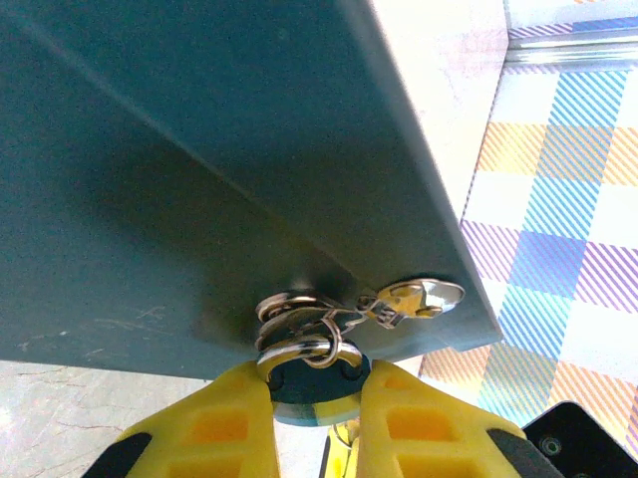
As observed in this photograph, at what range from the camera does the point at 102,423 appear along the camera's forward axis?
0.531 ft

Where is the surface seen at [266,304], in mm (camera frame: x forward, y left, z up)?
(78, 9, -13)

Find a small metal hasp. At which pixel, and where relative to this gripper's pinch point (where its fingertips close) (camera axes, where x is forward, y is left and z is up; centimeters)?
(419, 296), offset (-1.8, -1.9, 2.4)

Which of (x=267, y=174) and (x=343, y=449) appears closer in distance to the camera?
(x=267, y=174)

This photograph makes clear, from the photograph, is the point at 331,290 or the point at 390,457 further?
the point at 331,290

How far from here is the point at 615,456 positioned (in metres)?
0.149

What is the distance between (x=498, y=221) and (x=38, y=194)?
26.37 inches

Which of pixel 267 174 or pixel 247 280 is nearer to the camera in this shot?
pixel 267 174

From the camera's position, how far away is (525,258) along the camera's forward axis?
59.7 centimetres

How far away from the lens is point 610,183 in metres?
0.563

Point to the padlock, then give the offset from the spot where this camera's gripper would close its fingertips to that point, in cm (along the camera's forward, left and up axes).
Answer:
(315, 386), offset (-1.0, 0.0, 0.4)

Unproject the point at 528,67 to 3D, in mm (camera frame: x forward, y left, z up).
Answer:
(647, -360, 290)

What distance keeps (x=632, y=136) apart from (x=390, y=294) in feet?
2.229

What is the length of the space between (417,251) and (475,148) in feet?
1.842

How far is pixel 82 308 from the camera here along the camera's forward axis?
73 millimetres

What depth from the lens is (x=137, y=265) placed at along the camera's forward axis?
63mm

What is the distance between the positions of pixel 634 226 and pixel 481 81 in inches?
11.55

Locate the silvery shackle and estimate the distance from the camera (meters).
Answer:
(299, 341), 0.077 meters

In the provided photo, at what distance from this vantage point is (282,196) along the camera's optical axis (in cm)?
5.2

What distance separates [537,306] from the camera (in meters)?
0.575
